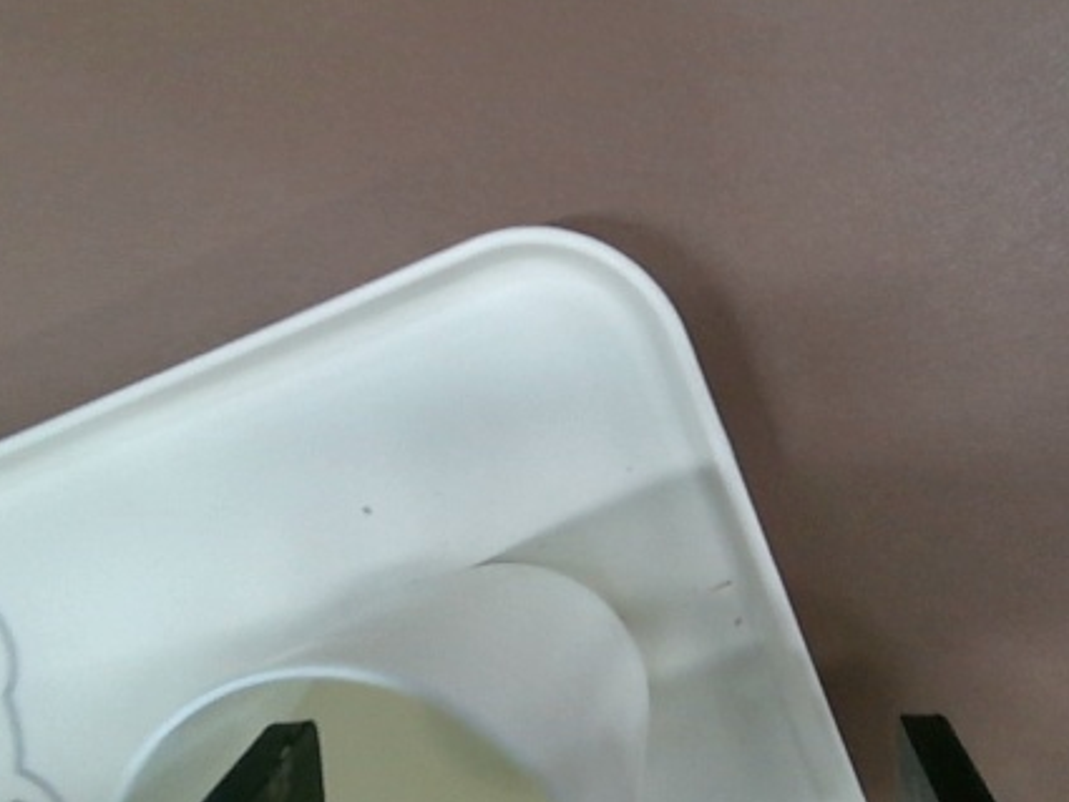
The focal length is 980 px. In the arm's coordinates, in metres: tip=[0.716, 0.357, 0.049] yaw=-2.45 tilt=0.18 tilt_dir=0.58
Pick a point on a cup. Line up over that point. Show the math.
Cup: at (494, 705)
Spot straight below the gripper: (608, 732)
Error right in the picture ≈ -0.013 m
Error up in the picture ≈ 0.013 m
Picture right, in the arm's axes = (cos(yaw), sin(yaw)) = (cos(-2.45), sin(-2.45)) = (-0.770, -0.638)
Picture up, in the arm's axes = (-sin(yaw), cos(yaw)) = (0.638, -0.770)
Move = error right · picture right + error up · picture up = -0.013 · (-0.770, -0.638) + 0.013 · (0.638, -0.770) = (0.018, -0.002) m
New position = tip + move = (0.716, 0.357) + (0.018, -0.002) = (0.734, 0.355) m
Length of the move = √(0.018² + (-0.002)²) = 0.018 m
Already lined up (within 0.02 m)? 0.018 < 0.02, so yes
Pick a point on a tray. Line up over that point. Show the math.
Tray: at (368, 426)
Spot straight below the gripper: (608, 732)
Error right in the picture ≈ -0.064 m
Error up in the picture ≈ 0.045 m
Picture right, in the arm's axes = (cos(yaw), sin(yaw)) = (cos(-2.45), sin(-2.45)) = (-0.770, -0.638)
Picture up, in the arm's axes = (-sin(yaw), cos(yaw)) = (0.638, -0.770)
Move = error right · picture right + error up · picture up = -0.064 · (-0.770, -0.638) + 0.045 · (0.638, -0.770) = (0.078, 0.006) m
New position = tip + move = (0.716, 0.357) + (0.078, 0.006) = (0.794, 0.363) m
Length of the move = √(0.078² + 0.006²) = 0.078 m
Already lined up (within 0.02 m)? 0.078 ≥ 0.02, so no
